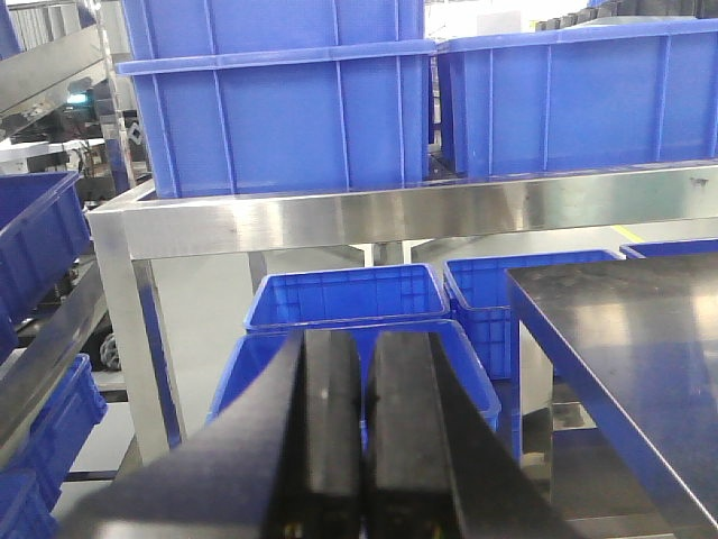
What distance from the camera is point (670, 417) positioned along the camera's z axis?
0.360 m

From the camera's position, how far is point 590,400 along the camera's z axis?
0.409 meters

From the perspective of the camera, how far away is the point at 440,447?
0.080 m

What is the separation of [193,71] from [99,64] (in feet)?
1.938

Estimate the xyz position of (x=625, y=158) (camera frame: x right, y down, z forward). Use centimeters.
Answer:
(33.5, -10.2, 66.9)

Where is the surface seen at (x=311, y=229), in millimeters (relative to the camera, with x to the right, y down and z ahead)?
(-38, -15, 605)

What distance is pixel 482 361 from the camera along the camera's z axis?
1.236 metres

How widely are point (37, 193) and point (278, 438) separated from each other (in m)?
1.254

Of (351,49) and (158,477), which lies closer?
(158,477)

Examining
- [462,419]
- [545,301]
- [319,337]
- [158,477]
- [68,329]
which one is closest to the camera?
[158,477]

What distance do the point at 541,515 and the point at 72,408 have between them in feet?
4.243

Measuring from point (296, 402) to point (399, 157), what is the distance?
0.564 metres

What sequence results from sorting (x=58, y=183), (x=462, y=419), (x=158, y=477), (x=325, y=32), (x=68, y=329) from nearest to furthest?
(x=158, y=477) → (x=462, y=419) → (x=325, y=32) → (x=68, y=329) → (x=58, y=183)

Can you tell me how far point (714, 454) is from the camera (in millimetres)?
324

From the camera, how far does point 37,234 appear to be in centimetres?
101.7

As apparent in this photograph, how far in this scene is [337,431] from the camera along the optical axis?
9.0 cm

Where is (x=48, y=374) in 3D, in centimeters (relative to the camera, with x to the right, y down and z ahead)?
(-44.9, 19.8, 84.2)

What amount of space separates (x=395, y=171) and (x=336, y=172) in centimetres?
6.9

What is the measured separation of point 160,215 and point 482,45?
39.3 cm

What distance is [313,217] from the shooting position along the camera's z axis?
600mm

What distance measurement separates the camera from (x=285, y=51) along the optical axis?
23.18 inches

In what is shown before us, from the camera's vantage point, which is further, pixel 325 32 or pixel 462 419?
pixel 325 32

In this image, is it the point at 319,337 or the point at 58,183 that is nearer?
the point at 319,337
